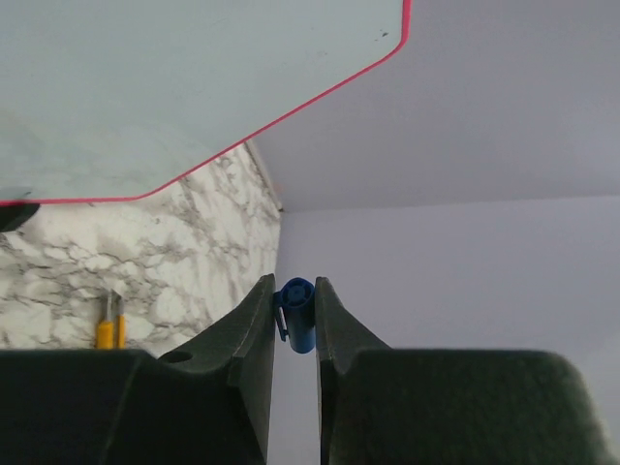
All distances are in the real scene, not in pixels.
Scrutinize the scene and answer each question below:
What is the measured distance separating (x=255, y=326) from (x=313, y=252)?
872 millimetres

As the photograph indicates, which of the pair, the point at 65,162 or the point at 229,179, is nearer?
the point at 65,162

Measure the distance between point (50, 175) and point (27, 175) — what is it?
0.016m

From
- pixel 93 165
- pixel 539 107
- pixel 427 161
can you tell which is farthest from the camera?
pixel 427 161

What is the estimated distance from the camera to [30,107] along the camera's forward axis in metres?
0.176

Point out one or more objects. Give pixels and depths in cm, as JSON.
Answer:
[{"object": "blue cap", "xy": [298, 325], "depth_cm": 13.6}]

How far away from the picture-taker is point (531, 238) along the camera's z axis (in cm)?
86.9

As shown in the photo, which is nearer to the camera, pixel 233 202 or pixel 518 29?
pixel 518 29

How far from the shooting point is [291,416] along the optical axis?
0.784 metres

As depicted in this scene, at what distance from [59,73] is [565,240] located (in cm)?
96.9

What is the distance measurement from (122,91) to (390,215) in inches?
32.81

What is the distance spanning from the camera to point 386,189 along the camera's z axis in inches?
36.20

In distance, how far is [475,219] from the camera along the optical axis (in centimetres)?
92.1

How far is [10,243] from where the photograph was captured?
28.0 cm

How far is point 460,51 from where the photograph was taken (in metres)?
0.590

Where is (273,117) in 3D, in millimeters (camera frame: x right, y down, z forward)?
(-36, -110, 348)

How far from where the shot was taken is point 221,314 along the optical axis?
2.045 feet

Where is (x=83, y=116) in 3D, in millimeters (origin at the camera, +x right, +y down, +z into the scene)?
(-125, -65, 204)
